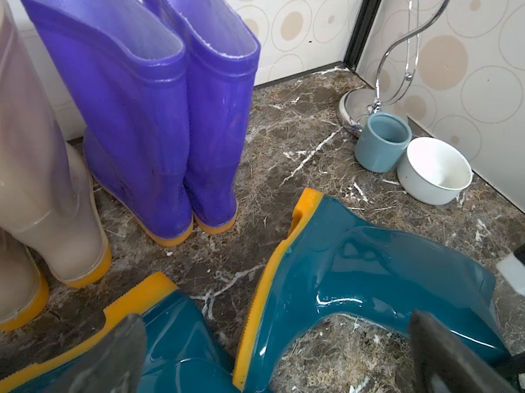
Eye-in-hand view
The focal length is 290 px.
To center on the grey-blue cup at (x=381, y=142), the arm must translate right.
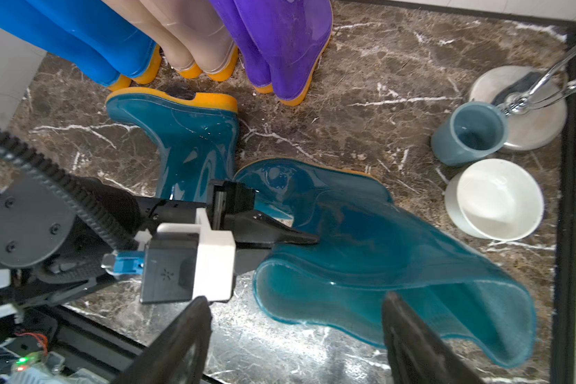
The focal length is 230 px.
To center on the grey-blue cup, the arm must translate right.
